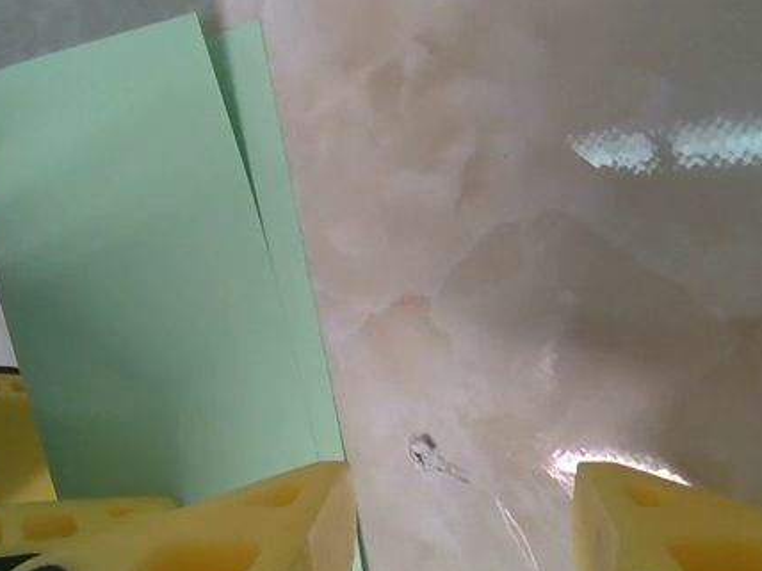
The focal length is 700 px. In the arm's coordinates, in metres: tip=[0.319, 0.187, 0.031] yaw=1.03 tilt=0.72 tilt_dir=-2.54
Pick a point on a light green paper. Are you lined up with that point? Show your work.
Light green paper: at (170, 363)
Where the gripper would land if lowered vertically: (549, 437)
Offset right in the picture ≈ -0.093 m
Offset up in the picture ≈ -0.007 m, after correcting for the viewing angle (in raw pixels, the point is above the landing spot)
Picture right, in the arm's axes = (cos(yaw), sin(yaw)) = (cos(1.03), sin(1.03)) = (0.515, 0.857)
Picture up, in the arm's axes = (-sin(yaw), cos(yaw)) = (-0.857, 0.515)
Move = offset right × picture right + offset up × picture up = -0.093 × (0.515, 0.857) + (-0.007) × (-0.857, 0.515) = (-0.042, -0.083) m
New position = tip + move = (0.319, 0.187) + (-0.042, -0.083) = (0.277, 0.104) m
Length of the move = √((-0.042)² + (-0.083)²) = 0.093 m
Lined up (within 0.02 m)? 0.093 ≥ 0.02, so no
